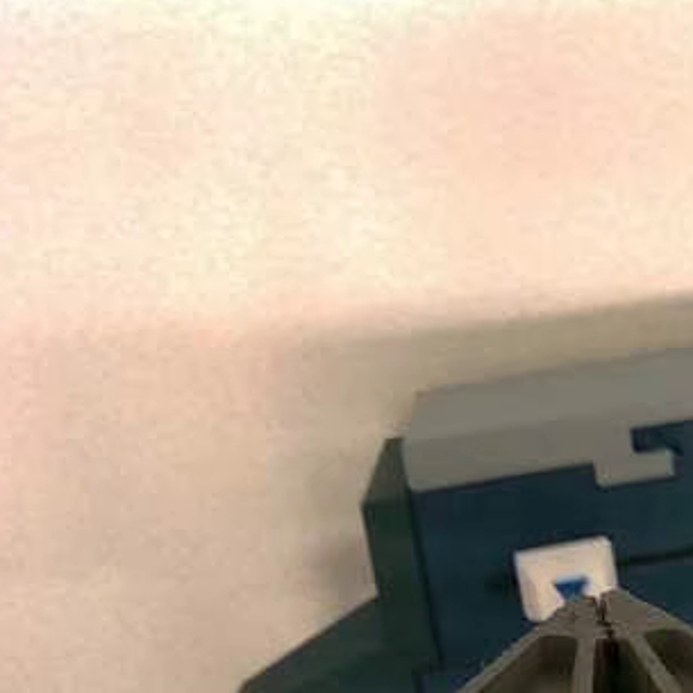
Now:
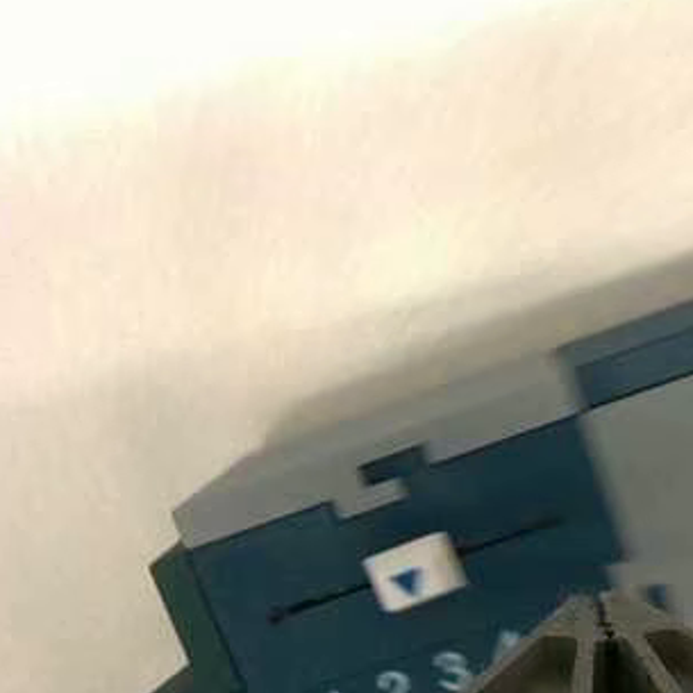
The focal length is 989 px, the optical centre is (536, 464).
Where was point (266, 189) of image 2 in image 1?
[489, 99]
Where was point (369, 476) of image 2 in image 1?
[638, 442]
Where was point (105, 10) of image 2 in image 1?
out of view
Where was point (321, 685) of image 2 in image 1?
hidden
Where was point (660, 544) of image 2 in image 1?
out of view
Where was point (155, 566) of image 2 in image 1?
[362, 509]
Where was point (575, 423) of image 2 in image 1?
out of view
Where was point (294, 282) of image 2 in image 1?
[498, 210]
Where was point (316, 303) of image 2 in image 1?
[518, 237]
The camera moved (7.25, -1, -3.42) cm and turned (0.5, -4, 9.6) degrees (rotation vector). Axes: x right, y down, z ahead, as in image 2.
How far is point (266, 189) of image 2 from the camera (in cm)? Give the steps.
In image 1: (489, 99)
Lens distortion: small
Corrected for the turn = (489, 99) rotated by (-0.5, 4, -9.6) degrees = (499, 117)
Disparity in x = 499 - 266 = 233 px
Pixels from centre = 499 - 536 = -37 px
Depth = (focal length * move right - pixels from centre * move ahead) / disparity = (989 * 7.25 - (-37) * (-3.42)) / 233 = (7170.25 - 126.54) / 233 = 7043.71 / 233 = 30.2 cm
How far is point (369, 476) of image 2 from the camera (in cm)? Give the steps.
In image 1: (638, 442)
Lens distortion: small
Corrected for the turn = (638, 442) rotated by (-0.5, 4, -9.6) degrees = (704, 428)
Disparity in x = 704 - 369 = 335 px
Pixels from centre = 704 - 536 = 168 px
Depth = (focal length * move right - pixels from centre * move ahead) / disparity = (989 * 7.25 - 168 * (-3.42)) / 335 = (7170.25 - (-574.56)) / 335 = 7744.81 / 335 = 23.1 cm
